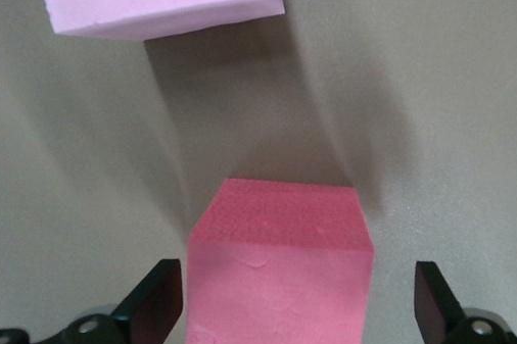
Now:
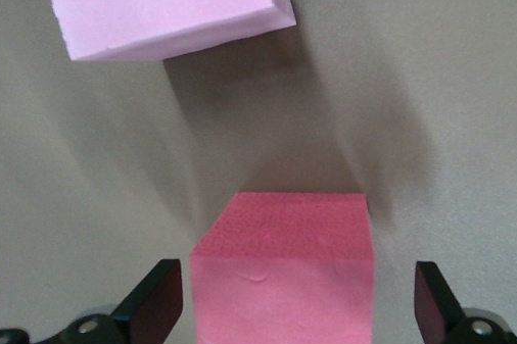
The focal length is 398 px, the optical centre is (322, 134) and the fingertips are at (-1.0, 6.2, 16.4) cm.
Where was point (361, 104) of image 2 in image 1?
[345, 96]
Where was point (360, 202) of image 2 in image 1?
[351, 195]
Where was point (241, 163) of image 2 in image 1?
[224, 151]
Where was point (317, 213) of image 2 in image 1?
[311, 204]
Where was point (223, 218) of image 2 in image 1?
[217, 203]
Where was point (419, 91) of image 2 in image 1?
[402, 86]
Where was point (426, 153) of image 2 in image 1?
[405, 147]
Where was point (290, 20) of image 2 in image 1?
[280, 9]
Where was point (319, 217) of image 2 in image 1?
[313, 208]
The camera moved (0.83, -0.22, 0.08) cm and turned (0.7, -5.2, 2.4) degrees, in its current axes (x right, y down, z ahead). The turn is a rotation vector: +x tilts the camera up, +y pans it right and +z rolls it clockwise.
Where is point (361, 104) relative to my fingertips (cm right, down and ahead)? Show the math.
Match in image 1: (345, 96)
Lens distortion: small
With the camera's turn undone = (345, 96) rotated by (-0.7, 5.2, -2.4) degrees = (380, 99)
Shift in x = 380 - 361 = 19 px
Pixels from centre = 380 - 322 = 58 px
Depth = (focal length × move right - pixels from centre × move ahead) / shift = (398 × 0.83 - 58 × 0.08) / 19 = (330.34 - 4.64) / 19 = 325.7 / 19 = 17.1 cm
Right of the camera = (x - centre x) × depth / focal length = (361 - 322) × 17.1 / 398 = 1.7 cm
Down from the camera = (y - centre y) × depth / focal length = (104 - 134) × 17.1 / 398 = -1.3 cm
Offset = (right, down, depth) - fingertips = (1.7, -1.3, 17.1) - (-1.0, 6.2, 16.4) = (2.7, -7.5, 0.7) cm
Between the fingers? no
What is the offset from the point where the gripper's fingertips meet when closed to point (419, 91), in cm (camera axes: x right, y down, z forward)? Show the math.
Match in image 1: (402, 86)
Lens distortion: small
With the camera's turn undone = (402, 86) rotated by (-0.7, 5.2, -2.4) degrees = (438, 86)
Shift in x = 438 - 419 = 19 px
Pixels from centre = 438 - 322 = 116 px
Depth = (focal length × move right - pixels from centre × move ahead) / shift = (398 × 0.83 - 116 × 0.08) / 19 = (330.34 - 9.28) / 19 = 321.06 / 19 = 16.9 cm
Right of the camera = (x - centre x) × depth / focal length = (419 - 322) × 16.9 / 398 = 4.1 cm
Down from the camera = (y - centre y) × depth / focal length = (91 - 134) × 16.9 / 398 = -1.8 cm
Offset = (right, down, depth) - fingertips = (4.1, -1.8, 16.9) - (-1.0, 6.2, 16.4) = (5.1, -8.0, 0.5) cm
Between the fingers? no
